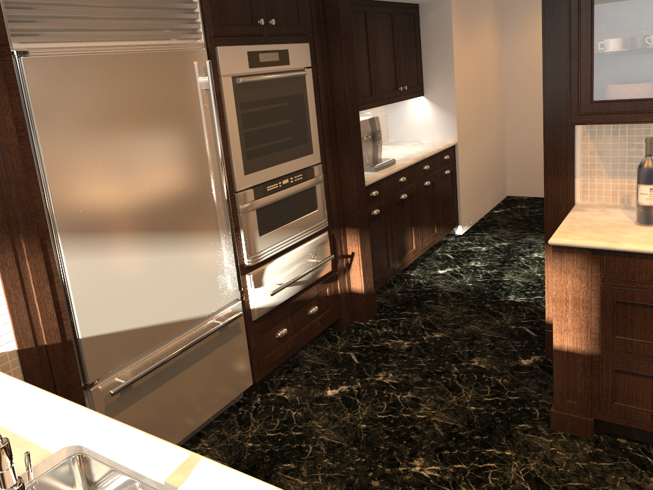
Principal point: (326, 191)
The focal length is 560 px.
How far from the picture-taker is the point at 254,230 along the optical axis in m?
2.89

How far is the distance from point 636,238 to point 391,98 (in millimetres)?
2738

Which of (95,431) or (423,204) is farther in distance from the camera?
(423,204)

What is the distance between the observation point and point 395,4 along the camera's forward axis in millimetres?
4723

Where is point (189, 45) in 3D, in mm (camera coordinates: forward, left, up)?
(2537, 619, 658)

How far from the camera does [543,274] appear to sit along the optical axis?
4.28 m

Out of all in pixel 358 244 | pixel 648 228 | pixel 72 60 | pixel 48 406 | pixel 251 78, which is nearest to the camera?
pixel 48 406

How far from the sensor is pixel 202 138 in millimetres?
2596

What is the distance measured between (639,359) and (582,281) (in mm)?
379

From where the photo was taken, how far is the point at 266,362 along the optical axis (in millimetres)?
3060

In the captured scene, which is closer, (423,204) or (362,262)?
(362,262)

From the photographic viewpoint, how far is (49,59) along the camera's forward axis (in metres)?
1.97

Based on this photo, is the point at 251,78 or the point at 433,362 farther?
the point at 433,362

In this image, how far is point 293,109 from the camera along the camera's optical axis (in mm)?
3158

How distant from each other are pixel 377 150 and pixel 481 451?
7.94 feet

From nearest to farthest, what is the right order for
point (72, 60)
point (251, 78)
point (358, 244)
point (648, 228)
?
point (72, 60) → point (648, 228) → point (251, 78) → point (358, 244)

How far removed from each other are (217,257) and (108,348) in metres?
0.66

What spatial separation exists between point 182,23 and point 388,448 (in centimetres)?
212

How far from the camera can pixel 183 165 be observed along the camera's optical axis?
2508 mm

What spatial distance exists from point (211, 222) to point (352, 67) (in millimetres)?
1423

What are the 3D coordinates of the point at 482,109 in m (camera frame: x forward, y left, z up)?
(5.77, -1.60, 0.84)

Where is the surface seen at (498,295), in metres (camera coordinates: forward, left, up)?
(4.00, -1.22, -0.73)

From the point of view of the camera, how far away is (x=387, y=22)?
4631 millimetres
